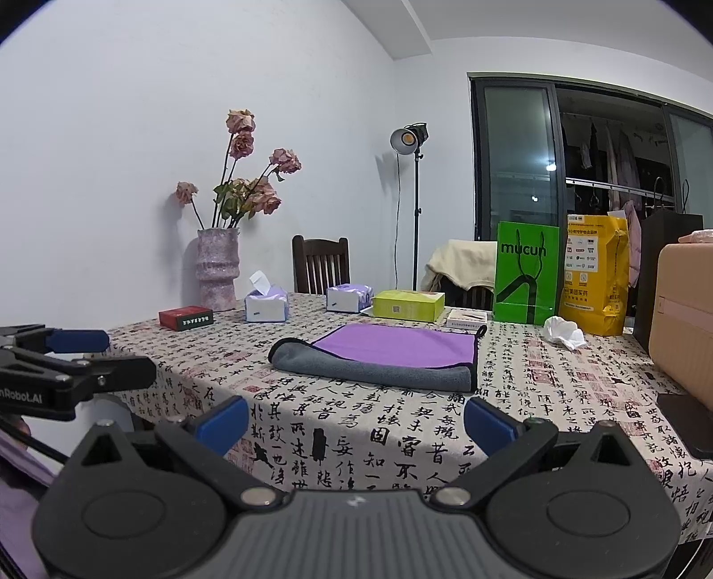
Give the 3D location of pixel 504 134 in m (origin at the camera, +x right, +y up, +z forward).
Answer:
(1.069, 1.364, 1.978)

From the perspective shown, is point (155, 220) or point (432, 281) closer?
point (155, 220)

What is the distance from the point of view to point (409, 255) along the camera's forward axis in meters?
2.150

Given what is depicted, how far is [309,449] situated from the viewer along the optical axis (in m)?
0.345

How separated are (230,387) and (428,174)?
2198 mm

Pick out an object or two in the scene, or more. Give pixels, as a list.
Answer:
- dark phone (686, 414)

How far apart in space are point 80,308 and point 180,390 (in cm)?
44.4

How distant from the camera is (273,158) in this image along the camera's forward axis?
834 mm

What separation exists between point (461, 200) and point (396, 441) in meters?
2.162

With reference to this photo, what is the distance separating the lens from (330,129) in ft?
4.832

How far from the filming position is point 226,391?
0.392 metres

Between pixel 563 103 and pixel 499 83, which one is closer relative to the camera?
pixel 499 83

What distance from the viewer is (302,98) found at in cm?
123.7

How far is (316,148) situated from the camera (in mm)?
1393

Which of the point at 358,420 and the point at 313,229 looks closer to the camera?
the point at 358,420

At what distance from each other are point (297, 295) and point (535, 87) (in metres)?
2.328

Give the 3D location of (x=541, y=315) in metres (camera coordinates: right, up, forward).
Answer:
(0.486, 0.015, 0.787)

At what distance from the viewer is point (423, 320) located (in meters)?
0.803
